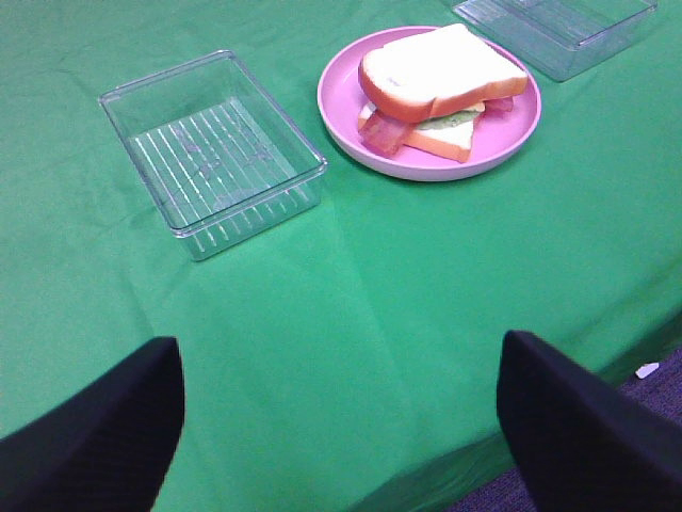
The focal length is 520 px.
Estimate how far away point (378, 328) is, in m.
0.388
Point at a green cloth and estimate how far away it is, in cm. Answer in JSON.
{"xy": [339, 336], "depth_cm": 38.4}
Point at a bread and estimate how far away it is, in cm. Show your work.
Position in the image: (427, 75)
Opposite edges: (365, 93), (500, 55)
Size in pixels = √((500 - 365)² + (93 - 55)²) = 140 px
Actual size ≈ 13.2 cm
Distance from the camera = focal length × actual size / size in pixels = 520 × 13.2 / 140 = 49.0 cm
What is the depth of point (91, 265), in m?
0.426
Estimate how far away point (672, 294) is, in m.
0.412
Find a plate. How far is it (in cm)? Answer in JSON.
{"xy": [501, 136], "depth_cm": 49.4}
